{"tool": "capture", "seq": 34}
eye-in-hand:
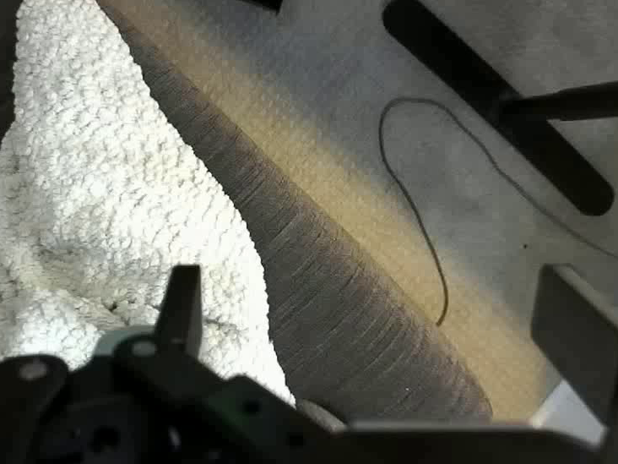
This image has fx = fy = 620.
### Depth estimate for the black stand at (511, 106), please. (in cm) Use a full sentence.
Along the camera's viewing axis, the black stand at (511, 106) is 126.1 centimetres out.

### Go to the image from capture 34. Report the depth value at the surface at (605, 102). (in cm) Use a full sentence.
In camera coordinates, the surface at (605, 102) has a depth of 96.2 centimetres.

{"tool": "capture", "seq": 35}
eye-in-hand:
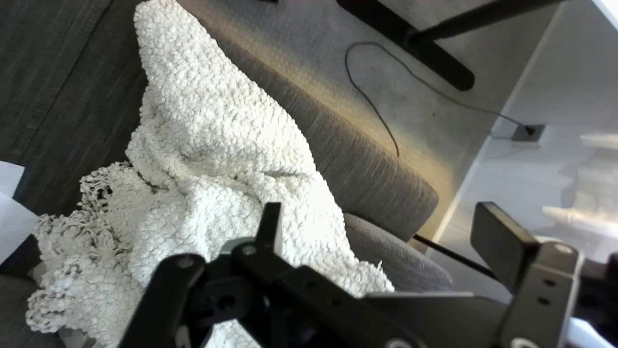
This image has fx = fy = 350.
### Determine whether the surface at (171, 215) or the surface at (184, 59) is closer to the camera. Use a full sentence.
Looking at the surface at (171, 215) and the surface at (184, 59), what sits nearer the lens is the surface at (171, 215).

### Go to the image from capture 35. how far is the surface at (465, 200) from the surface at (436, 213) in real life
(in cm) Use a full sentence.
The surface at (436, 213) and the surface at (465, 200) sit about 12.5 centimetres from each other.

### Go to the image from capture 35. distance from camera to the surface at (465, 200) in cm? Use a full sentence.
From the look of it, the surface at (465, 200) is 143.3 centimetres from the camera.

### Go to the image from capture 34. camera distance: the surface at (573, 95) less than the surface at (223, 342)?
No

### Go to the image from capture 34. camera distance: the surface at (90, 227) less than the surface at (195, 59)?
Yes

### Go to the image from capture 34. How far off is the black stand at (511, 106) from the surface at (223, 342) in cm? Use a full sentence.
Between the surface at (223, 342) and the black stand at (511, 106), the distance is 89.3 centimetres.

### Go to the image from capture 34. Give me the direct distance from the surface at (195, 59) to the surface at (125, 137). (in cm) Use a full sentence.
The actual distance between the surface at (195, 59) and the surface at (125, 137) is close to 54.8 centimetres.

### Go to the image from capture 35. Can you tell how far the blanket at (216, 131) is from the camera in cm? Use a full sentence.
Looking through the camera, the blanket at (216, 131) is about 61.6 centimetres away.

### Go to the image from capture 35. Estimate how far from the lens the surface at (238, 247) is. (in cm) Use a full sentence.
Measured from the camera, the surface at (238, 247) is 11.6 centimetres away.

